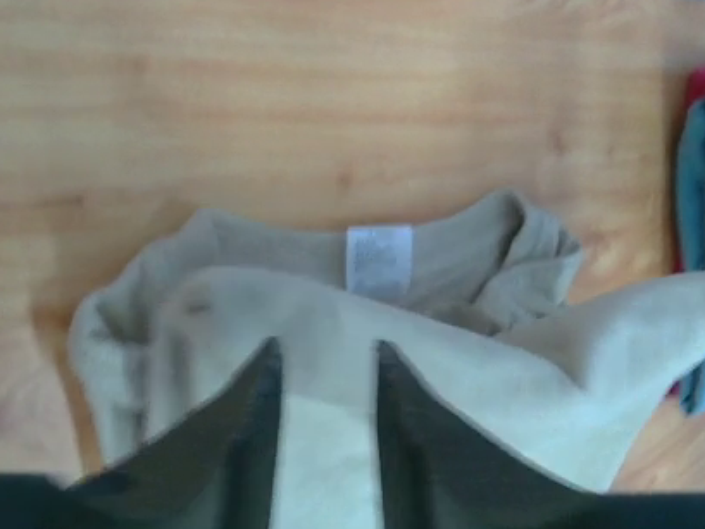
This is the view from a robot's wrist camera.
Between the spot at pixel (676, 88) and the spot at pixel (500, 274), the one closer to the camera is the spot at pixel (500, 274).
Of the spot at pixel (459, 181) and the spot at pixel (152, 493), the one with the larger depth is the spot at pixel (459, 181).
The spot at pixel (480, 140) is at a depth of 31.2 centimeters.
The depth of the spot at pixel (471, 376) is 22.4 centimeters.
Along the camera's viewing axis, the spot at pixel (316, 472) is 23.4 centimeters out.
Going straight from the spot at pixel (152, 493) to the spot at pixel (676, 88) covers 46.1 centimeters.
